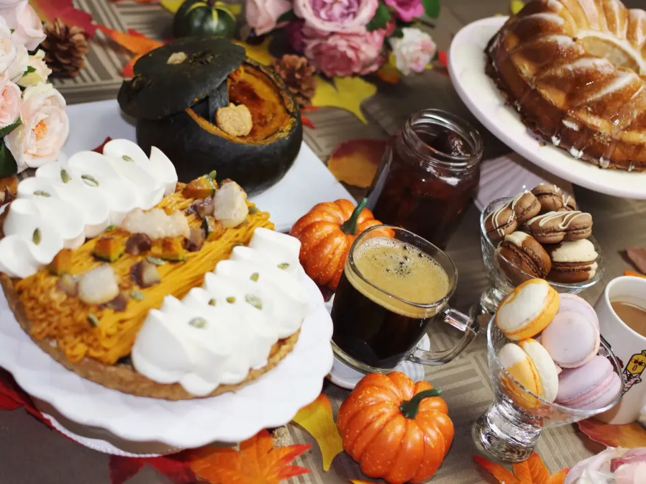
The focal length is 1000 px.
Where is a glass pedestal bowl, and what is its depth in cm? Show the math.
Location: (522, 408)
Edges: (474, 440), (611, 350)
Apparent size = sqrt((611 - 474)^2 + (440 - 350)^2) = 164 px
Actual size ≈ 11.8 cm
Distance = focal length * actual size / apparent size = 1000 * 11.8 / 164 = 72.0 cm
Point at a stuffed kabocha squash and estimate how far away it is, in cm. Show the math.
Location: (213, 112)
Edges: (134, 69), (295, 155)
Apparent size = sqrt((295 - 134)^2 + (155 - 69)^2) = 183 px
Actual size ≈ 14.7 cm
Distance = focal length * actual size / apparent size = 1000 * 14.7 / 183 = 80.3 cm
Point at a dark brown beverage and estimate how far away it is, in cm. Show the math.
Location: (427, 177)
Edges: (407, 229), (451, 116)
Apparent size = sqrt((451 - 407)^2 + (229 - 116)^2) = 121 px
Actual size ≈ 10.2 cm
Distance = focal length * actual size / apparent size = 1000 * 10.2 / 121 = 84.3 cm
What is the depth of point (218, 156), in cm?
78.8
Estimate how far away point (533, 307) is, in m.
0.699
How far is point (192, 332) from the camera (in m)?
0.615
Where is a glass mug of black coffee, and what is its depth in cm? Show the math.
Location: (395, 302)
Edges: (379, 372), (410, 232)
Apparent size = sqrt((410 - 379)^2 + (372 - 232)^2) = 143 px
Actual size ≈ 10.6 cm
Distance = focal length * actual size / apparent size = 1000 * 10.6 / 143 = 74.1 cm
